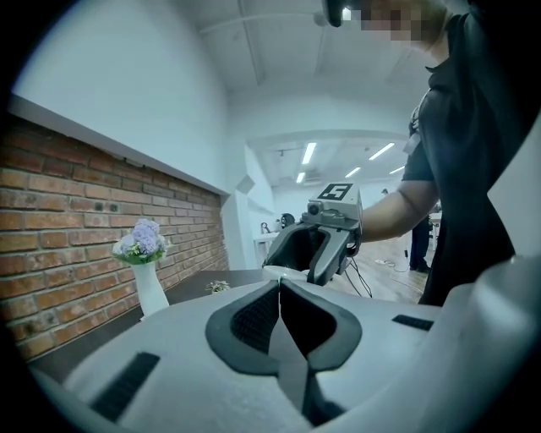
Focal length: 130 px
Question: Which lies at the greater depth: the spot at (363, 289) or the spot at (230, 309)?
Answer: The spot at (363, 289).

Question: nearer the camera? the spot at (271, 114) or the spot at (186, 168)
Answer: The spot at (186, 168).

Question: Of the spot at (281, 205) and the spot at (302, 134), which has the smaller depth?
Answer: The spot at (302, 134).

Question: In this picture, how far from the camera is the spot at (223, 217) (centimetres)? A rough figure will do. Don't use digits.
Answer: One hundred thirty-four centimetres.

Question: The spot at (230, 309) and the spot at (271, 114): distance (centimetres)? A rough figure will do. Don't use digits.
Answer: One hundred ninety-seven centimetres.

